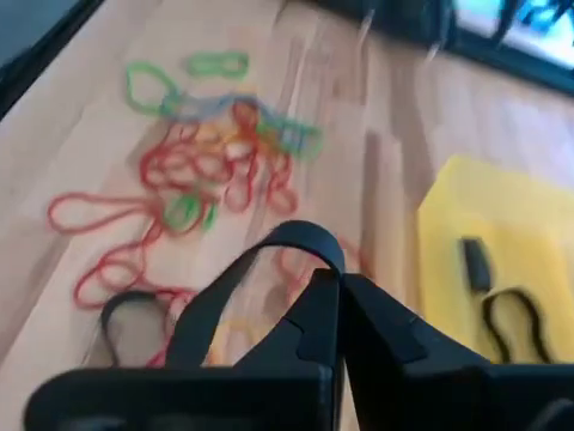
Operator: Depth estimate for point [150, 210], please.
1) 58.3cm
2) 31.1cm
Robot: 2)
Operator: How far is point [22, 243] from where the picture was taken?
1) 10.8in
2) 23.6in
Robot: 1)
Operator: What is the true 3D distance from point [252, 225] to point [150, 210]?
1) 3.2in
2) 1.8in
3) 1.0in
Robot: 1)
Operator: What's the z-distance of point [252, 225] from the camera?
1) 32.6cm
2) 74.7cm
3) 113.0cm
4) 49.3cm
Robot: 1)
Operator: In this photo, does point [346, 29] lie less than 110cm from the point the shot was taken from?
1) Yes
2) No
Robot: 1)
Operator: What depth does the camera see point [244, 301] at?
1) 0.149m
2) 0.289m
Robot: 2)
